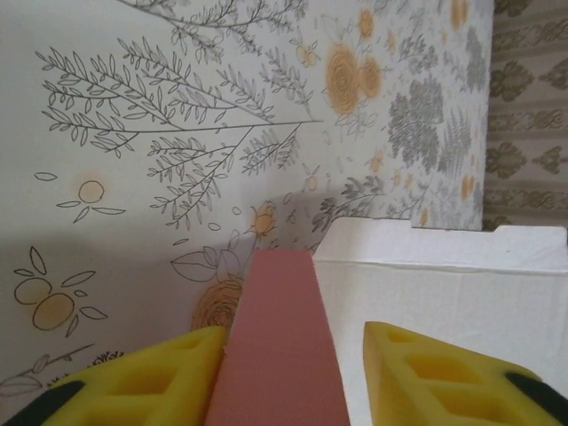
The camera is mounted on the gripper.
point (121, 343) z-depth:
0.14 m
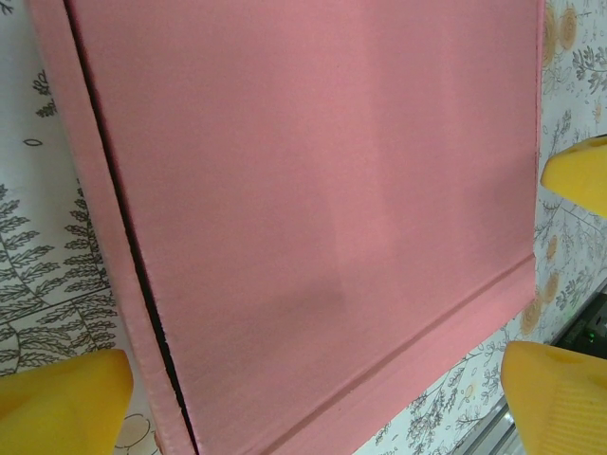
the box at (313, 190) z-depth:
0.10 m
